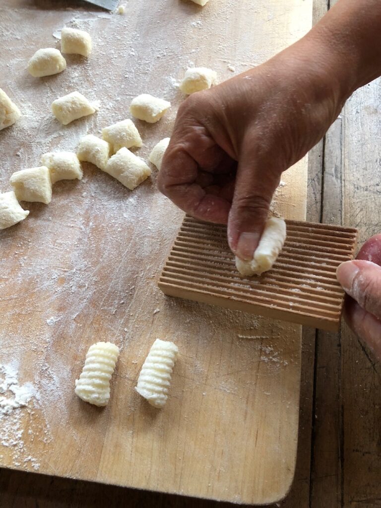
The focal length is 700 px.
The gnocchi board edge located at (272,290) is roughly 5.5cm across.
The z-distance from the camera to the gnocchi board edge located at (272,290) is 38.6cm.
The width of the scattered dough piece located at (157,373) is 1.6cm.
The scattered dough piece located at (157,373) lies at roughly 38.5cm from the camera.
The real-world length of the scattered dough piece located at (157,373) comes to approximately 3.6cm.
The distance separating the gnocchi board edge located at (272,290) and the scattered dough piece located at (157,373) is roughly 7.8cm.
